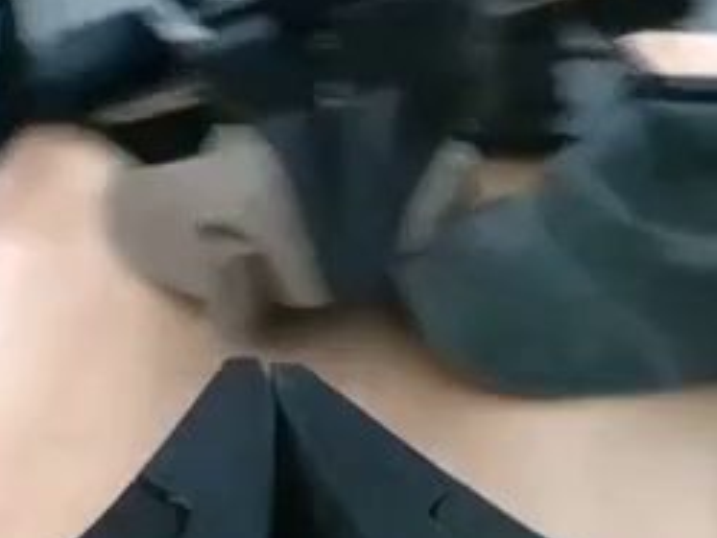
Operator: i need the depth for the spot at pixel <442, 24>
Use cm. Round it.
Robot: 25 cm
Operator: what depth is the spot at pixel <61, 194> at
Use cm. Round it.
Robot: 59 cm
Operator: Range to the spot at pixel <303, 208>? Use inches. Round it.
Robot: 10 in
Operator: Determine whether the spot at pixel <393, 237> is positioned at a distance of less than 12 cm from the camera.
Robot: no
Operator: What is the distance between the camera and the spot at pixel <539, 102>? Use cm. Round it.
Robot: 62 cm
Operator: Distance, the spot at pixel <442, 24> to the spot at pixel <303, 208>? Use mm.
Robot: 59 mm
